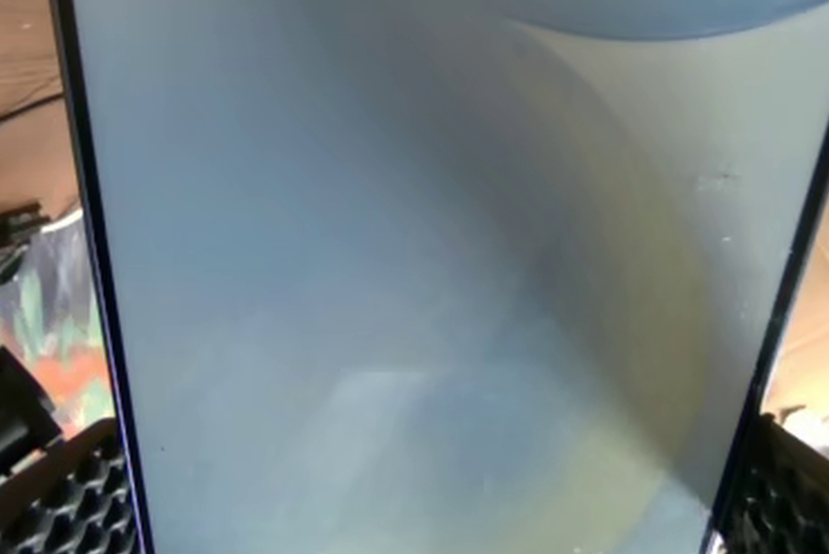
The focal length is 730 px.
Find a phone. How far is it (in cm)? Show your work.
Pixel: (458, 247)
Endpoints: (84, 201), (823, 201)
Apparent size = 823 - 84 = 739 px
Real size ≈ 7.6 cm
Distance from the camera = focal length * real size / apparent size = 730 * 7.6 / 739 = 7.5 cm
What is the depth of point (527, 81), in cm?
7.0
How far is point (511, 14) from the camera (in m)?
0.067
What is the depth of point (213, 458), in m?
0.088
